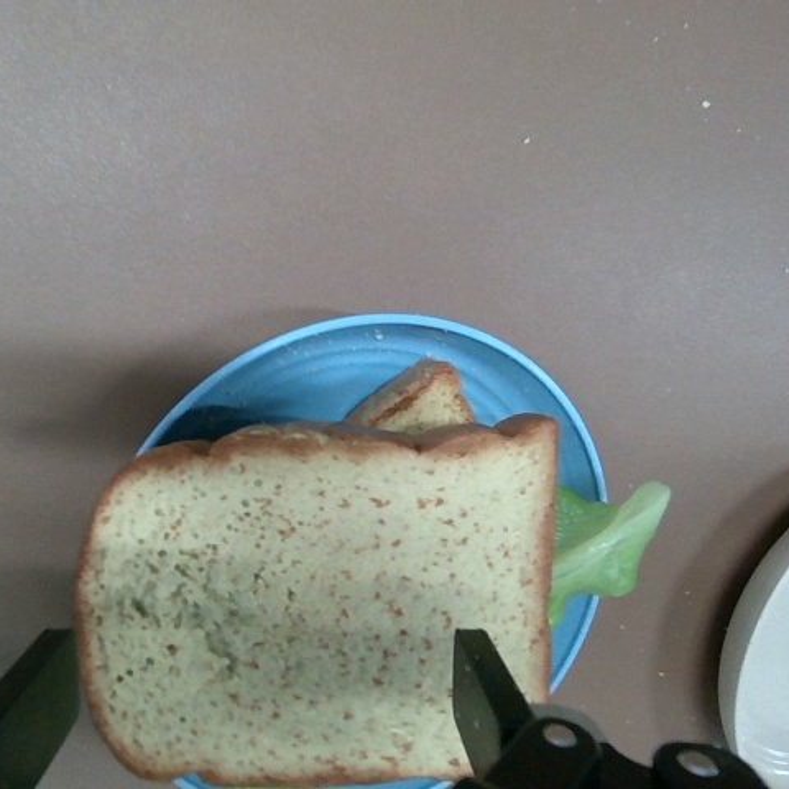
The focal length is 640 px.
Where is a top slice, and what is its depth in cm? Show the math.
Location: (265, 715)
Edge pixels: (78, 615), (546, 595)
Apparent size = sqrt((546 - 78)**2 + (615 - 595)**2) = 468 px
Physical size ~ 13.7 cm
Distance from the camera = focal length * physical size / apparent size = 640 * 13.7 / 468 = 18.7 cm
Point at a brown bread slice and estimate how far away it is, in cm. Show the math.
Location: (319, 600)
Edge pixels: (77, 615), (545, 595)
Apparent size = sqrt((545 - 77)**2 + (615 - 595)**2) = 468 px
Physical size ~ 13.7 cm
Distance from the camera = focal length * physical size / apparent size = 640 * 13.7 / 468 = 18.7 cm
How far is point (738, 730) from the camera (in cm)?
31.2
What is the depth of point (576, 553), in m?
0.228
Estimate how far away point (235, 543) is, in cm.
18.1
